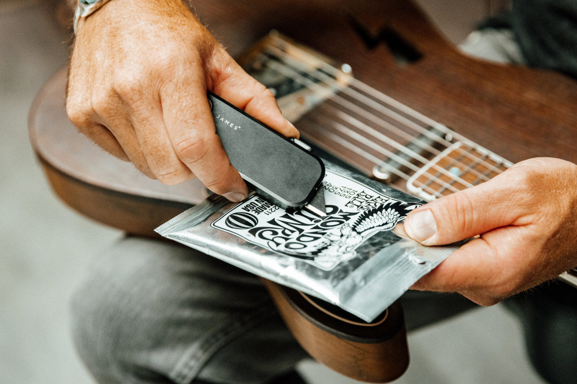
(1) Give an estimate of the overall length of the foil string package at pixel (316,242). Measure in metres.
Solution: About 0.121 metres.
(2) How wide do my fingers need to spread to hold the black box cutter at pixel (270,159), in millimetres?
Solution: About 28 millimetres.
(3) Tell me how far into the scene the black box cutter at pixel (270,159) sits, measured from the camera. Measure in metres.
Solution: About 0.317 metres.
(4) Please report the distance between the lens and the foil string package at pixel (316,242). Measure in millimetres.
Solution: About 295 millimetres.
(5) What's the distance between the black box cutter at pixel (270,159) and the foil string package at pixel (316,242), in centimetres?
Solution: About 4.7 centimetres.
